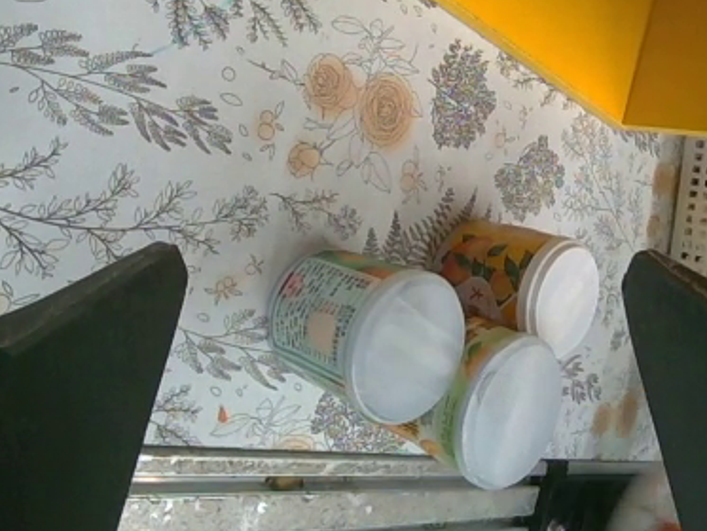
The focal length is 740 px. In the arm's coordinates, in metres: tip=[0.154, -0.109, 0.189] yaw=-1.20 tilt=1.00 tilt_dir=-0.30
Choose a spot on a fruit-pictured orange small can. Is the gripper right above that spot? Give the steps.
Fruit-pictured orange small can: pixel (529, 279)
Spot straight below the gripper: (64, 169)
Offset right in the image ≈ 0.203 m
Offset up in the image ≈ -0.071 m
Image right, in the arm's axes = (cos(yaw), sin(yaw)) = (cos(-1.20), sin(-1.20)) = (0.362, -0.932)
Image up, in the arm's axes = (-sin(yaw), cos(yaw)) = (0.932, 0.362)
Move = offset right × image right + offset up × image up = 0.203 × (0.362, -0.932) + (-0.071) × (0.932, 0.362) = (0.007, -0.215) m
Target = tip + move = (0.154, -0.109) + (0.007, -0.215) = (0.161, -0.324) m
Distance to move = √(0.007² + (-0.215)²) = 0.215 m
Lined up (within 0.02 m)? 0.215 ≥ 0.02, so no
